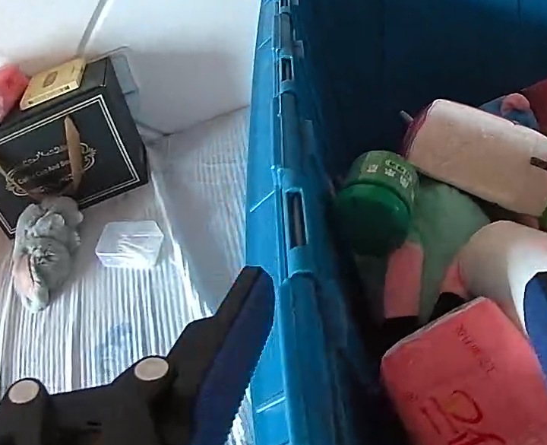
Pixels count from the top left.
Prompt: Find the depth of the green jar at (377, 193). (Unit: millimetres) Format: JSON
Response: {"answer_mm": 220}

Prompt: Does the pink tissue pack at (495, 433) or the point at (301, 157) sit farther from the camera? Format: JSON
Response: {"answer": "point at (301, 157)"}

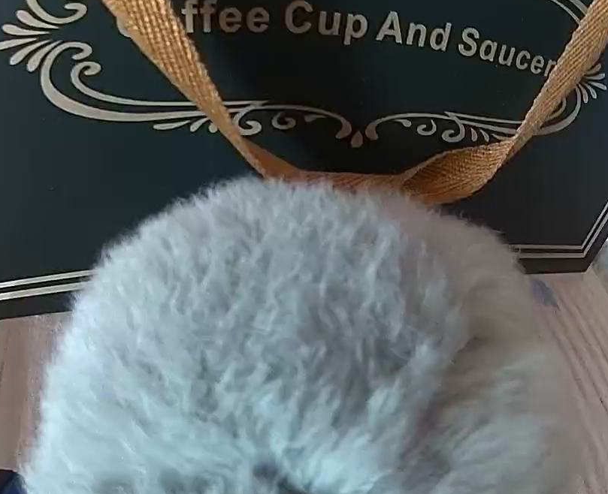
Prompt: Find the depth of the grey plush toy at (281, 451). (Unit: millimetres) Format: JSON
Response: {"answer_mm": 46}

Prompt: Does the point at (344, 134) or the point at (586, 261) sit farther from the camera? Format: JSON
Response: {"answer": "point at (586, 261)"}

